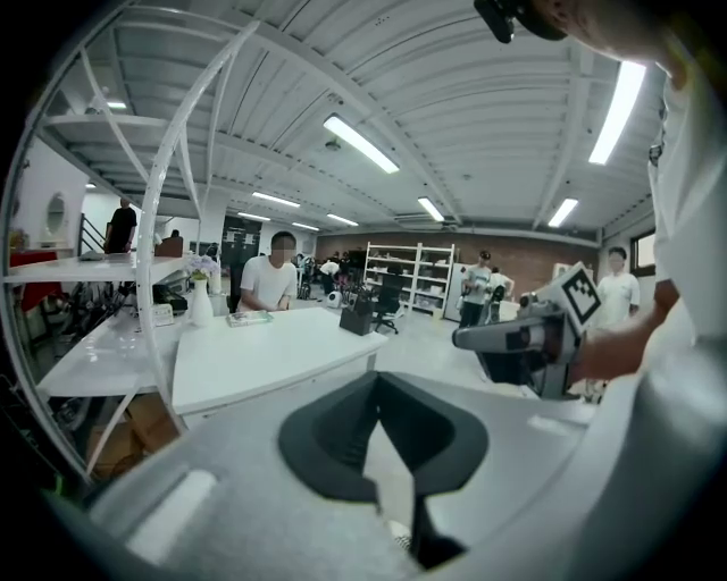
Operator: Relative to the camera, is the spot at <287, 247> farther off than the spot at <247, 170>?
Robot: Nope
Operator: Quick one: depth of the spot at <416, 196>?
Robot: Approximately 12.0ft
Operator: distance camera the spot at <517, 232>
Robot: Approximately 11.1ft
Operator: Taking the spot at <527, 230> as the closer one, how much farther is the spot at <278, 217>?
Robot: Approximately 6.3ft
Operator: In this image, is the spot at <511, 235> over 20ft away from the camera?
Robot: Nope
